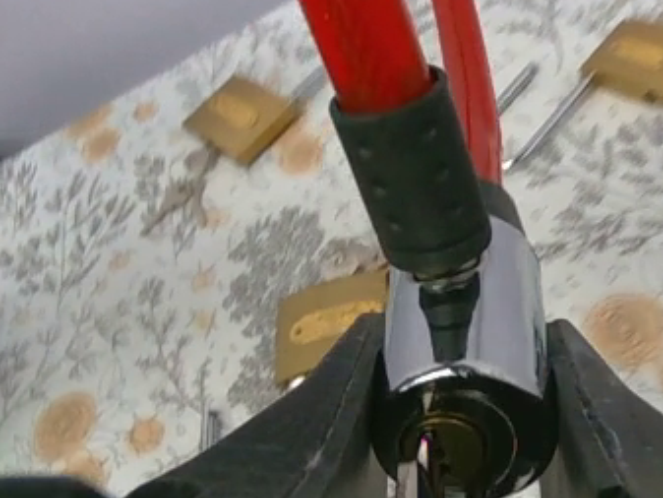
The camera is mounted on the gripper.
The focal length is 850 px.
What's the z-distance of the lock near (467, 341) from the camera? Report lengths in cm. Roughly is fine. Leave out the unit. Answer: 11
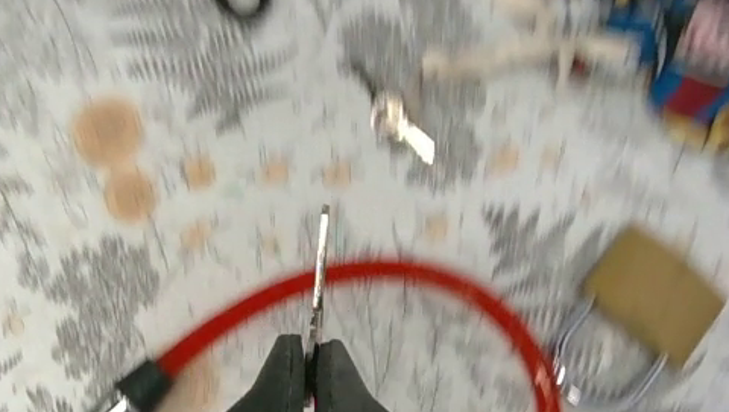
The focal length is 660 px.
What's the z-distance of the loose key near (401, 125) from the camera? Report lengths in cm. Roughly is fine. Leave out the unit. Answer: 38
